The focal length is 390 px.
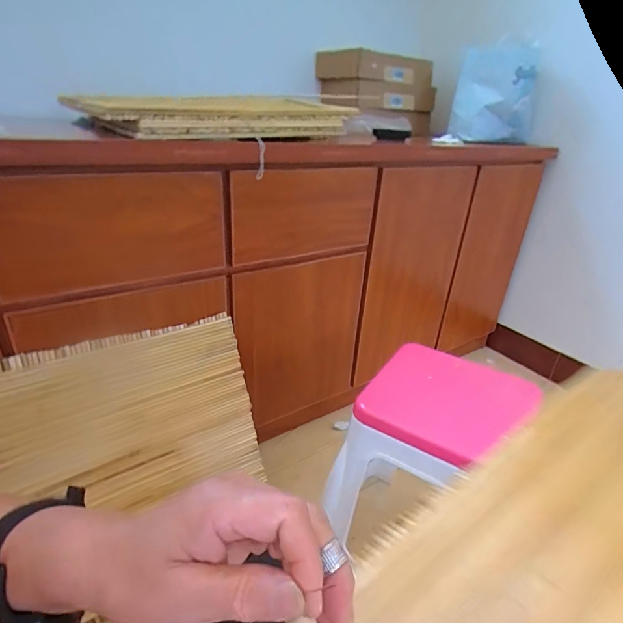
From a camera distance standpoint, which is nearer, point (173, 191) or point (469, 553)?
point (469, 553)

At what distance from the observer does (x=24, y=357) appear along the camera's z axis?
0.65 m

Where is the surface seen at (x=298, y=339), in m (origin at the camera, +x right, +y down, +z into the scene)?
(-0.035, 0.074, 1.030)

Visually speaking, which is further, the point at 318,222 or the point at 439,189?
the point at 439,189

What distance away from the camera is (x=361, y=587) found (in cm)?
33.7

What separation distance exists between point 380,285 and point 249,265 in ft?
1.60

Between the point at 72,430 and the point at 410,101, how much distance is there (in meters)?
1.53

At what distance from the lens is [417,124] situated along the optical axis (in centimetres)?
140.7

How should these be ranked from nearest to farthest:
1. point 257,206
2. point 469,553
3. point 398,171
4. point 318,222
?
point 469,553, point 257,206, point 318,222, point 398,171

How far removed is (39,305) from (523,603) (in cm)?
72.4

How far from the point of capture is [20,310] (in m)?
0.63

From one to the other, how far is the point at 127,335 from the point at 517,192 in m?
1.26

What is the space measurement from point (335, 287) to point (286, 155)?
348mm

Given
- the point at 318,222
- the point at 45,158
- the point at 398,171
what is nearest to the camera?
the point at 45,158

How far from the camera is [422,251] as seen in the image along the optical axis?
3.973 ft

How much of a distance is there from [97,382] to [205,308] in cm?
24.3

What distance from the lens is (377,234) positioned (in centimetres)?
110.5

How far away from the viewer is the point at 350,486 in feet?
2.08

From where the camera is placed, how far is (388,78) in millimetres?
1427

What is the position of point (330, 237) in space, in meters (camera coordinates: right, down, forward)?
(0.044, -0.179, 0.945)

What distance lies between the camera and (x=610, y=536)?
267 mm

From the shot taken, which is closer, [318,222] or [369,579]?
[369,579]

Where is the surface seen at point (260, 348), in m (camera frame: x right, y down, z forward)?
(-0.129, 0.094, 0.993)
